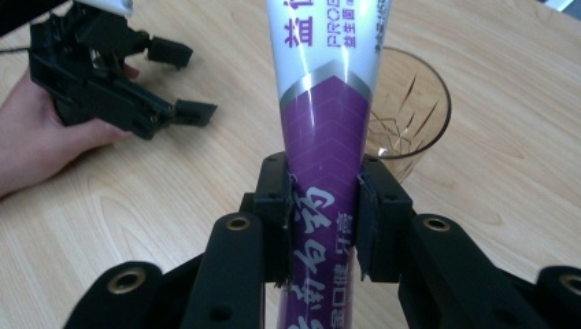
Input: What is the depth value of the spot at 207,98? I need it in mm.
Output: It's 304 mm away.
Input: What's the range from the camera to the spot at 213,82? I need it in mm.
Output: Around 312 mm.
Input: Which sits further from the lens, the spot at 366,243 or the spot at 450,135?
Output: Farther: the spot at 450,135
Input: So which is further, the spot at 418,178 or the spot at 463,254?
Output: I think the spot at 418,178.
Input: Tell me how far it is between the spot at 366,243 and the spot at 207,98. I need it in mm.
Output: Around 261 mm, point to point.
